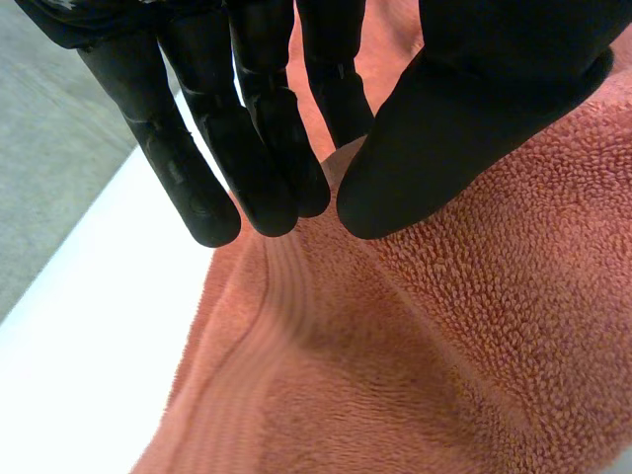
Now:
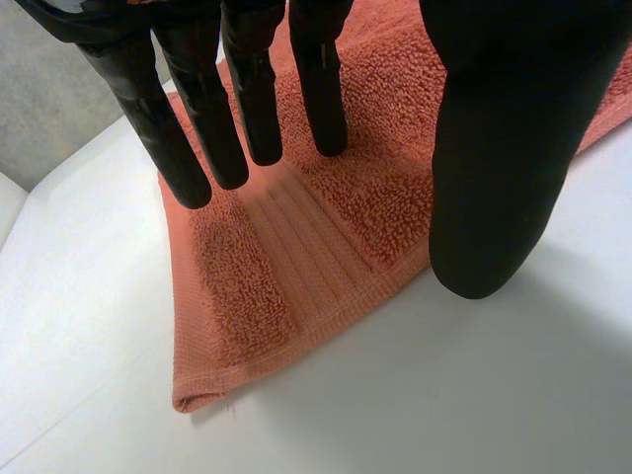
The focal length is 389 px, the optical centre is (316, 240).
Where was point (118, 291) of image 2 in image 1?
out of view
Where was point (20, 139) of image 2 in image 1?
out of view
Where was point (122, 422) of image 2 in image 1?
out of view
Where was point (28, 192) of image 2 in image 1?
out of view
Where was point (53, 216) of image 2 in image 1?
out of view
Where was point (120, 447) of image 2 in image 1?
out of view
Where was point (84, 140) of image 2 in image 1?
out of view
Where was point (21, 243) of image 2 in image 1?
out of view
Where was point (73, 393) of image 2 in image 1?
out of view
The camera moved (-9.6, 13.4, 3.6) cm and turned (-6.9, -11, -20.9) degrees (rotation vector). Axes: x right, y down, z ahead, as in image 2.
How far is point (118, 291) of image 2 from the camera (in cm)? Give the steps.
In image 1: out of view, so can't triangulate
Estimated depth ~ 21.7 cm
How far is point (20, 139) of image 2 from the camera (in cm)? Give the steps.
In image 1: out of view, so can't triangulate
Estimated depth ~ 55.2 cm
